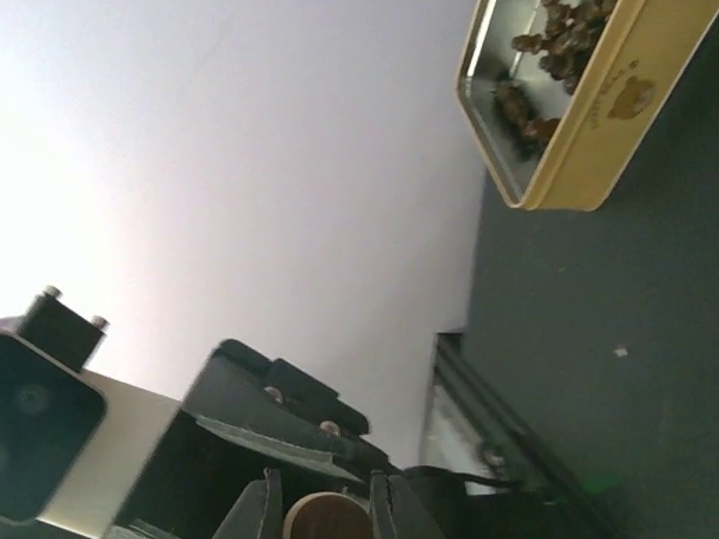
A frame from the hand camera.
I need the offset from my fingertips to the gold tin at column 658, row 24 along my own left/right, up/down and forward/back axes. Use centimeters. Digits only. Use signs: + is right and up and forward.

(17.3, 8.7, 24.7)

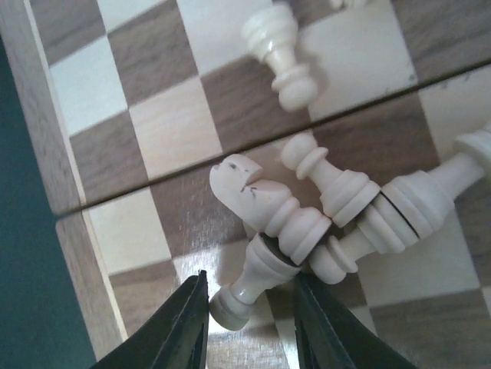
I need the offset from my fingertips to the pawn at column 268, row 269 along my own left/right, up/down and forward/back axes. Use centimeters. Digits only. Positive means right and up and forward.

(0.5, 1.4, -0.6)

